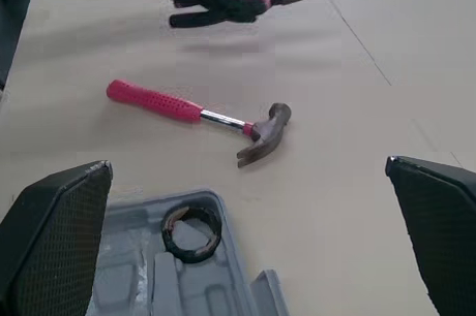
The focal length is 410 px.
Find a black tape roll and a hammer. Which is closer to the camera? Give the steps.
Black tape roll: at (184, 213), depth ≈ 30.6 cm
Hammer: at (265, 132), depth ≈ 35.6 cm
Depths: 30.6 < 35.6
Closer to the camera: black tape roll
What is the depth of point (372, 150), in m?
0.356
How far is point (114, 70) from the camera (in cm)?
44.9
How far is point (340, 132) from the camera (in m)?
0.373
